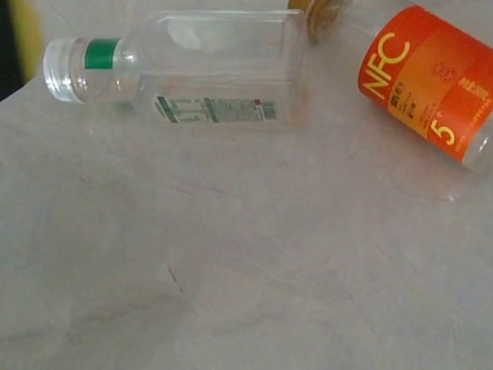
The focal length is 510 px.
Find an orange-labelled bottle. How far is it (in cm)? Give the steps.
Position in the image: (439, 80)
Opposite edges: (378, 103), (434, 14)
Size in the image = sqrt((434 - 378)**2 + (103 - 14)**2) = 105 px
True size ~ 5.5 cm
Depth = focal length * true size / size in the image = 510 * 5.5 / 105 = 26.7 cm
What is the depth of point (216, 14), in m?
0.305
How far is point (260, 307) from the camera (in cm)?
28.3
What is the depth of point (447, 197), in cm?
29.4
